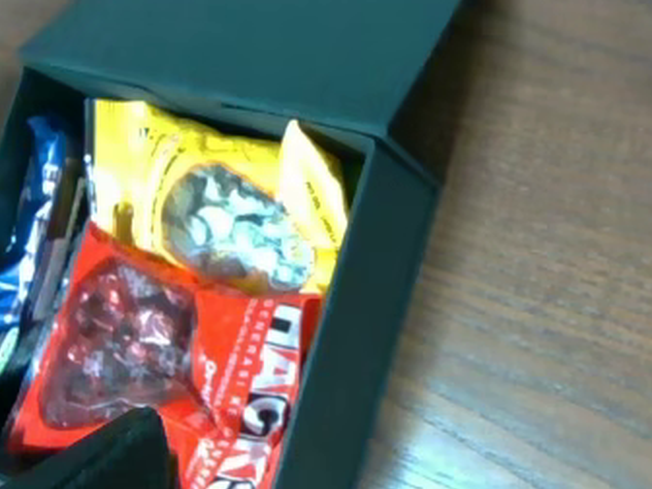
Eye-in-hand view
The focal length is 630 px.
[request] Is the horizontal gap from the red packet at pixel [179, 346] to the right edge bigger than half the image width?
[reply] yes
[request] To approach the lid from its side facing away from the gripper, should you come in from the right or left, in the camera's view?
[reply] left
[request] Looking from the bottom of the picture upward, is the lid seen earlier than the red packet at pixel [179, 346]?
[reply] no
[request] To bring the red packet at pixel [179, 346] within the gripper's grasp, should the gripper travel toward the camera image's right side?
[reply] no
